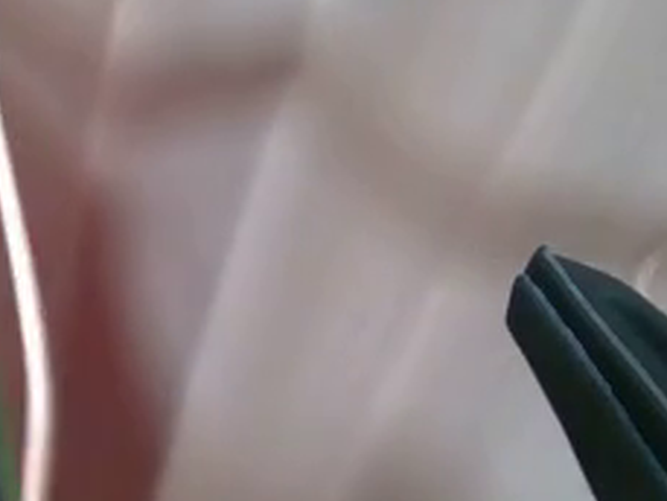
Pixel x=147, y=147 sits 426 mm from the camera.
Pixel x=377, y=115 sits 425 mm from the camera.
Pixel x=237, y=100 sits 418 mm from the camera.
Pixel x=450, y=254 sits 463 mm from the camera.
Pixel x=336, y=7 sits 400 mm from the camera.
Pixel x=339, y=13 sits 401 mm from the camera.
